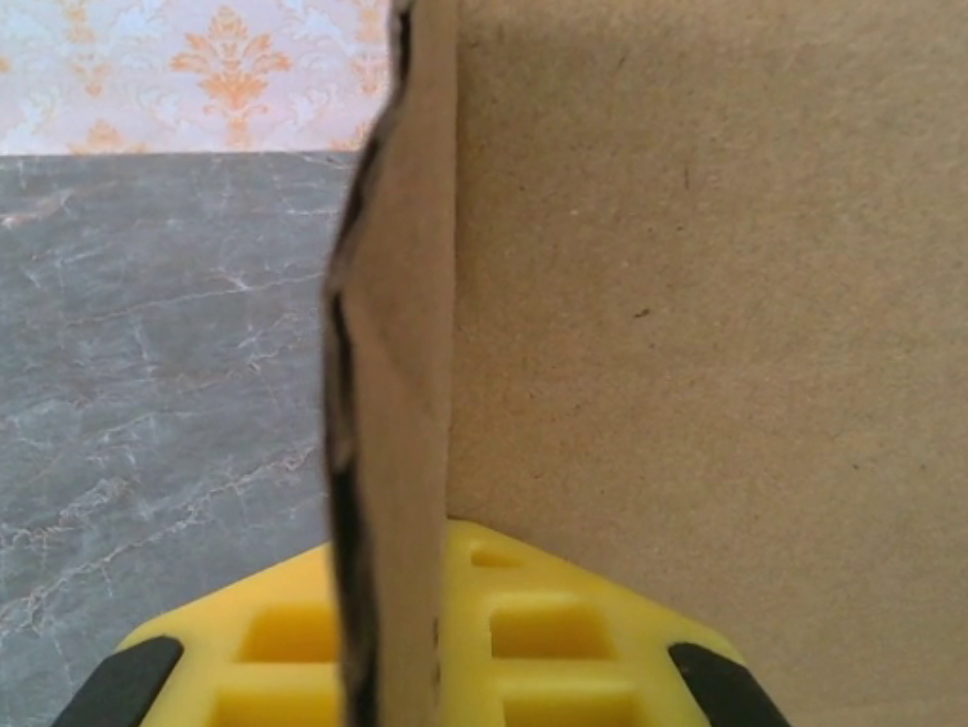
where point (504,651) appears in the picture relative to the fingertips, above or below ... below
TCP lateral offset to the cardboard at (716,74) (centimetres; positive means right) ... 3.3
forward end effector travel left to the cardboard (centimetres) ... 1.8
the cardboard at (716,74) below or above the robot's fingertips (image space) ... above
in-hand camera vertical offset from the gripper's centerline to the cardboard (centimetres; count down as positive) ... -5.7
